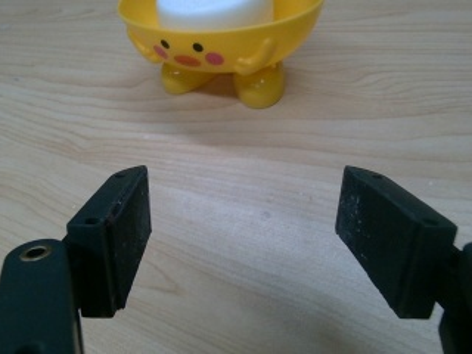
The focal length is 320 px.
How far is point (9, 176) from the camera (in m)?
0.21
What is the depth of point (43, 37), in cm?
32.7
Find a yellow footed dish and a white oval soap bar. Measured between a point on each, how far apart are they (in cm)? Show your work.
Yellow footed dish: pixel (242, 52), depth ~ 16.2 cm
White oval soap bar: pixel (186, 15), depth ~ 16.3 cm
Difference across the image ~ 3.4 cm
Depth difference = 16.3 - 16.2 = 0.1 cm
Straight-line distance = sqrt(difference across the image**2 + depth difference**2) = sqrt(3.4**2 + 0.1**2) = 3.4 cm
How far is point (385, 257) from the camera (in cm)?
7.9
